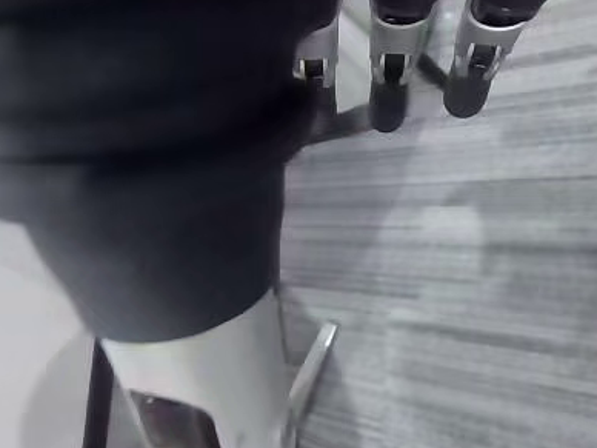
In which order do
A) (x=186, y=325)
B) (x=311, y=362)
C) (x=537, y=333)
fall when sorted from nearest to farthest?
(x=186, y=325) < (x=537, y=333) < (x=311, y=362)

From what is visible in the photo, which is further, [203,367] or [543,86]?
[543,86]

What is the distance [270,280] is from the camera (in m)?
0.070

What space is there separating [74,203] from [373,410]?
0.678 metres

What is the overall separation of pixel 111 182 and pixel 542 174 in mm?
606

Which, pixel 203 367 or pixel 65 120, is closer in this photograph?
pixel 65 120

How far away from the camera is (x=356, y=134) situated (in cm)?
72.7

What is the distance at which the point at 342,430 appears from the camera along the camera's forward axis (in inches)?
27.07

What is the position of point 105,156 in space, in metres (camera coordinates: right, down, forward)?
(-0.019, -0.007, 0.048)

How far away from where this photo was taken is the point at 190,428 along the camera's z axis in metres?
0.085

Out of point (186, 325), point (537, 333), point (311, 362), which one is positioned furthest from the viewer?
point (311, 362)

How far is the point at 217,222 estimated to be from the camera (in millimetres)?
55

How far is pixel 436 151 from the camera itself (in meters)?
0.643

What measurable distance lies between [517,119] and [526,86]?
0.142 ft

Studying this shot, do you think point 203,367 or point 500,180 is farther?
point 500,180

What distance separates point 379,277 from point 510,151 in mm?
250

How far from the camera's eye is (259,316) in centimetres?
7.2

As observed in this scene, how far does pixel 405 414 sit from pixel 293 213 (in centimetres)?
35.3

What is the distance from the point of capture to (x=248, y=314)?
0.069 metres

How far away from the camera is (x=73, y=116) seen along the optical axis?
0.145 ft

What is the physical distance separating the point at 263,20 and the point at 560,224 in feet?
1.942

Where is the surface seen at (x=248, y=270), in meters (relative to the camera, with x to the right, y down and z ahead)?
(-0.007, 0.006, 0.063)

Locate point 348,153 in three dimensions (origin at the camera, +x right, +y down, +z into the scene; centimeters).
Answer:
(8.0, -11.4, 73.2)
